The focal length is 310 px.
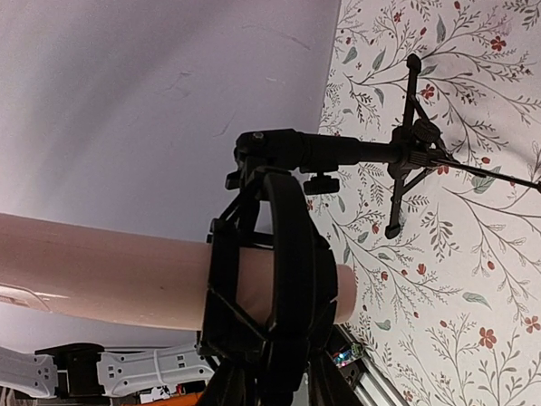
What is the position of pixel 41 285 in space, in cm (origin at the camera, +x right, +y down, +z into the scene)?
(-8.4, 3.0, 8.9)

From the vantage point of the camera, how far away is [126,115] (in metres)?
0.419

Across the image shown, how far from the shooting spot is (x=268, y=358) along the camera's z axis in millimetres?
81

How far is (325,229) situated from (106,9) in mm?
459

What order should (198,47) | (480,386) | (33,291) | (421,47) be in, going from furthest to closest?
(198,47) > (421,47) > (480,386) > (33,291)

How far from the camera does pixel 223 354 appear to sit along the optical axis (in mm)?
87

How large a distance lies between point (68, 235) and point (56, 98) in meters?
0.392

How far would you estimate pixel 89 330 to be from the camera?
527 millimetres

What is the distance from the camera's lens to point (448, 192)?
254mm

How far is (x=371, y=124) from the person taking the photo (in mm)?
351

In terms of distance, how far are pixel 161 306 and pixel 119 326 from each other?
22.59 inches

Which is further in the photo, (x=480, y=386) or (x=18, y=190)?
(x=18, y=190)

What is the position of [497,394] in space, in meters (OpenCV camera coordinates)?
(0.196, 0.165, 0.180)

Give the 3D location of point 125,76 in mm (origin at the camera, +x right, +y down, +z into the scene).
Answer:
(-213, -186, 395)

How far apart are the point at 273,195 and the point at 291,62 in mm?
455

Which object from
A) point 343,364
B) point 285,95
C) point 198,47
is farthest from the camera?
point 285,95

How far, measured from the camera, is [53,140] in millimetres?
384

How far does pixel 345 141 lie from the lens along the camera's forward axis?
0.596 feet

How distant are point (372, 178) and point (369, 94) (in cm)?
10.4

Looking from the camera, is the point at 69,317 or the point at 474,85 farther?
the point at 69,317

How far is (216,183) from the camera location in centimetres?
52.1

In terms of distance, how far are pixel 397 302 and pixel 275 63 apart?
39.7 cm

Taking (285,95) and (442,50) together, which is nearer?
(442,50)
